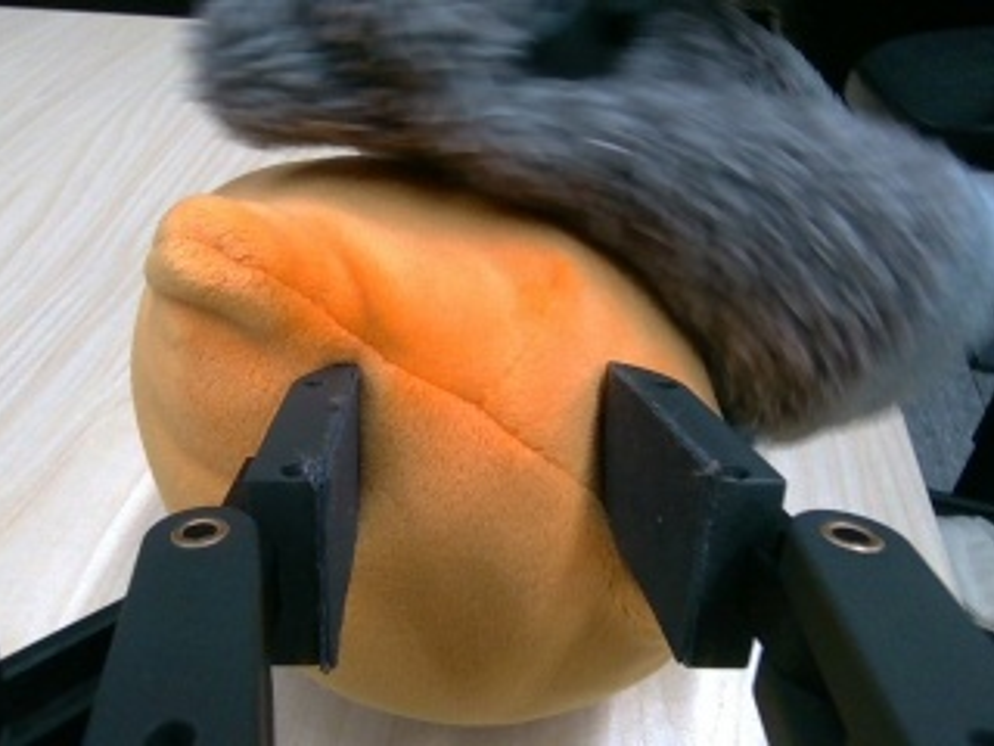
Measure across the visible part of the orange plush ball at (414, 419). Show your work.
Real span ≈ 8.5 cm
Edges: (365, 704), (452, 201)
Span in the image = √((452 - 365)² + (704 - 201)²) = 510 px
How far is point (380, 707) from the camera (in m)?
0.11
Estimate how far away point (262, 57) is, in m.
0.11
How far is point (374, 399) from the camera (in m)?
0.09
